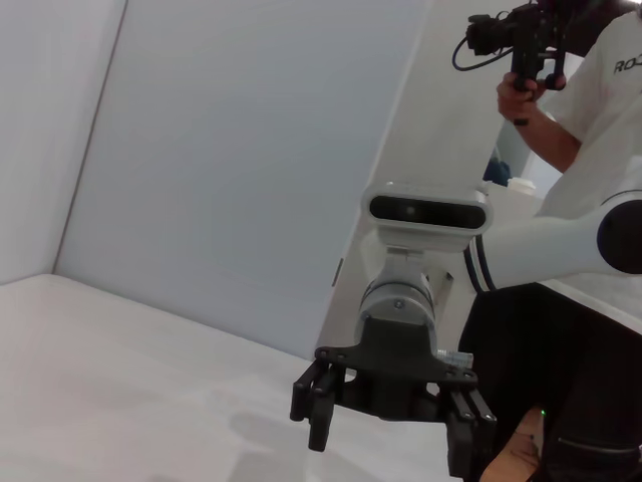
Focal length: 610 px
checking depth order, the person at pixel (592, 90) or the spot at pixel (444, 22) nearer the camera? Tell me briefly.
The person at pixel (592, 90) is closer to the camera.

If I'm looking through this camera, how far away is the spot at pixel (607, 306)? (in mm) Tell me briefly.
Roughly 964mm from the viewpoint.

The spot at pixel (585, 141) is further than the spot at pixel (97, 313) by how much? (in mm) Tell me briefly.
Roughly 287mm farther from the camera.

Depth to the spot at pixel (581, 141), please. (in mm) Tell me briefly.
It's 1115mm away.

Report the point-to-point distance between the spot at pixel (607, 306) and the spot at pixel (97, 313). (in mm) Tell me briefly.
About 756mm.

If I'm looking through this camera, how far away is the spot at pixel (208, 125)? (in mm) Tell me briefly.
It's roughly 853mm from the lens.

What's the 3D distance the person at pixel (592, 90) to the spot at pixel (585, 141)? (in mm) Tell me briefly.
approx 97mm

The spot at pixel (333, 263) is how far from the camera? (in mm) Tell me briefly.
Estimated at 874mm.

